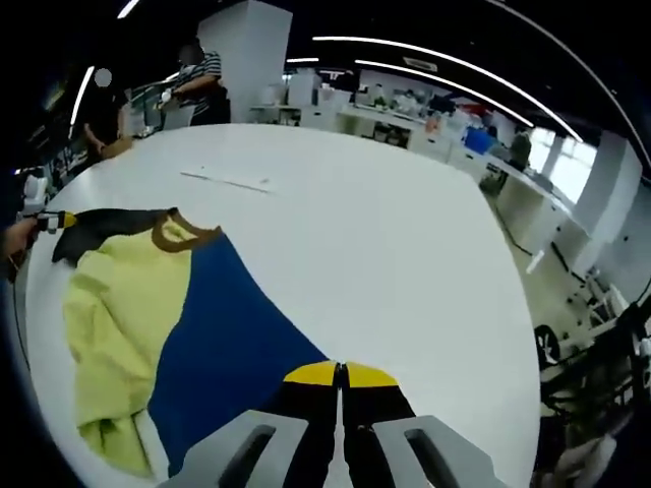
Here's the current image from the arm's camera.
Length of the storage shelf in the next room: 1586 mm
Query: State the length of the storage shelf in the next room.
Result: 1586 mm
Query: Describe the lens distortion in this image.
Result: Strong fisheye distortion
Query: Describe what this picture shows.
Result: A gripper with yellow-tipped fingers reaches over a white table where a yellow and blue garment with a brown collar and a dark sleeve is spread out, with people and counters in the room behind.
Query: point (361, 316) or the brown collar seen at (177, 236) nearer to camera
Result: point (361, 316)
